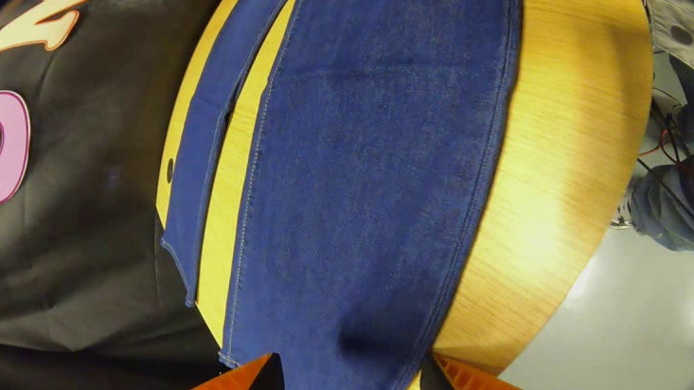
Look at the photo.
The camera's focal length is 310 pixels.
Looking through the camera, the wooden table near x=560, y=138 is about 0.09 metres away.
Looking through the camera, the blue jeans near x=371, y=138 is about 0.16 metres away.
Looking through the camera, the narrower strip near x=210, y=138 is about 0.34 metres away.
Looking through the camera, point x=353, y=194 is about 0.16 metres away.
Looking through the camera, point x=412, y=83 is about 0.14 metres away.
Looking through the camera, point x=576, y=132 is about 0.09 metres away.
